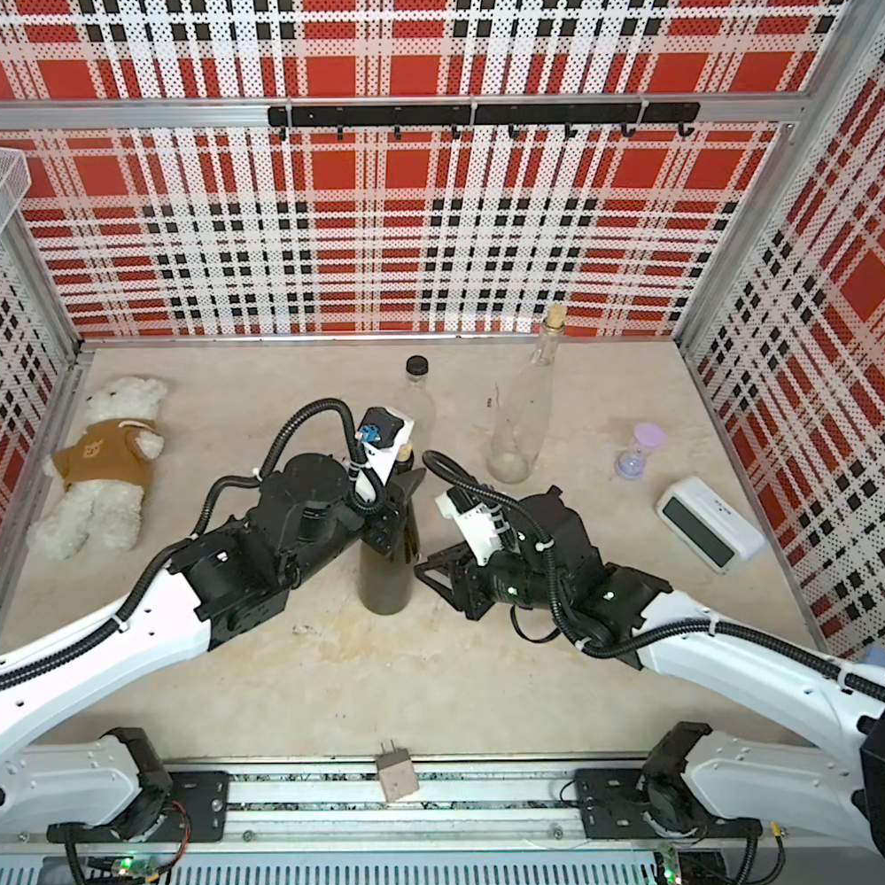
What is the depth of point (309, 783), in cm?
77.2
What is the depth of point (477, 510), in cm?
71.7
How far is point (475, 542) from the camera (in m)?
0.725
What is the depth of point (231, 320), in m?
1.271
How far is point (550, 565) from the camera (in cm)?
62.3
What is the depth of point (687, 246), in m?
1.122
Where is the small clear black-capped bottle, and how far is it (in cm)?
(416, 366), 84.3 cm
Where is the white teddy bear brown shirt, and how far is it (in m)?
(102, 471), 0.981 m
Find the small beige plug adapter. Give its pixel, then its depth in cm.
(398, 776), 75.0 cm
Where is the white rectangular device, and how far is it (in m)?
(687, 508), 0.931 m
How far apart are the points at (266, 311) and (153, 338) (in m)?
0.234
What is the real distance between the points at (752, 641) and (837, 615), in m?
0.539
